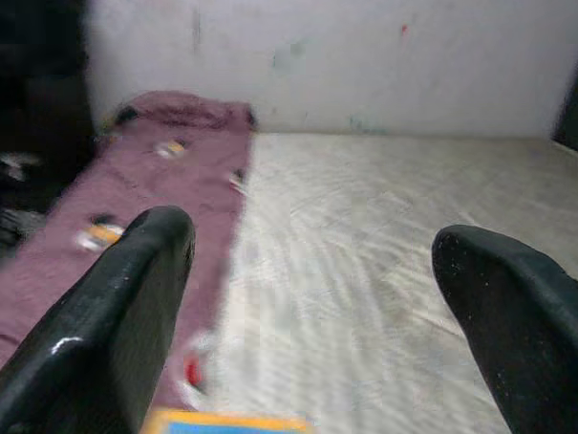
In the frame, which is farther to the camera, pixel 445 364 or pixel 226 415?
pixel 445 364

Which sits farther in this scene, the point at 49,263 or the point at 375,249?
the point at 375,249

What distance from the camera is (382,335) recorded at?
0.620 m

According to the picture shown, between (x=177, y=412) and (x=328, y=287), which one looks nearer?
(x=177, y=412)

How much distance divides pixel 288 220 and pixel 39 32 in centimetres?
77.5

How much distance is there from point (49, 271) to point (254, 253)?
0.375 m

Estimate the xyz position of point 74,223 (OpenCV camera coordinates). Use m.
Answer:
(-0.467, 0.013, 0.841)

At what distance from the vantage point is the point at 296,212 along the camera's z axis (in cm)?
95.2

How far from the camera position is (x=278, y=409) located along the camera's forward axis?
50.0 cm

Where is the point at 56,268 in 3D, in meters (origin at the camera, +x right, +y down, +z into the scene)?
(-0.422, 0.093, 0.705)

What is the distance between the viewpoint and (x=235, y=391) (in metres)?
0.520

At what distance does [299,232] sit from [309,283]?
176mm

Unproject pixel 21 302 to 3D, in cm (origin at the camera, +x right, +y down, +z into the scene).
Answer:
(-42.8, 13.7, 62.2)

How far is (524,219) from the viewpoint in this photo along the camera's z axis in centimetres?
98.2

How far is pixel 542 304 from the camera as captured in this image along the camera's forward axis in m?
0.064

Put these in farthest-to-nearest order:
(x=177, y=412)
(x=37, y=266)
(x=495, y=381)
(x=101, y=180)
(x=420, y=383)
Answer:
(x=101, y=180) → (x=37, y=266) → (x=420, y=383) → (x=177, y=412) → (x=495, y=381)

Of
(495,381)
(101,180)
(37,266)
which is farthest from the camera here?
(101,180)

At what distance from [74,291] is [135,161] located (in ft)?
3.710

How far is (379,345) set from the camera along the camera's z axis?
600 mm

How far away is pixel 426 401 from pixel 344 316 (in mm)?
180

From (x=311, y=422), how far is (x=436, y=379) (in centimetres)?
19.2

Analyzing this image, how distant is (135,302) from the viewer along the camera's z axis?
66 mm

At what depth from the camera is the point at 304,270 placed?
756mm
